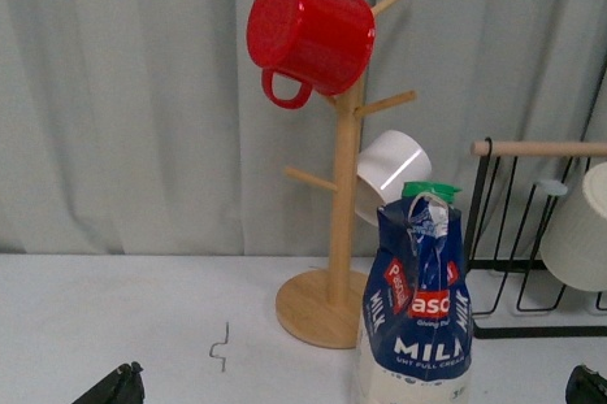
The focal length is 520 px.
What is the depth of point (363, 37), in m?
0.366
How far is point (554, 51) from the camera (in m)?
0.480
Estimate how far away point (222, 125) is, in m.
0.522
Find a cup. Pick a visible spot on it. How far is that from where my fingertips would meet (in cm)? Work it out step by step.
Where the fingertips would meet: at (343, 369), depth ≈ 10.2 cm
Cup: at (311, 34), depth ≈ 34.5 cm
Ahead = object depth − fingertip depth = 34.5 − 10.2 = 24.3 cm
Right of the fingertips ≈ 0.0 cm
Down from the fingertips ≈ -17.2 cm
Straight-line distance = √(ahead² + right² + down²) = √(24.3² + 0.0² + (-17.2)²) = 29.8 cm
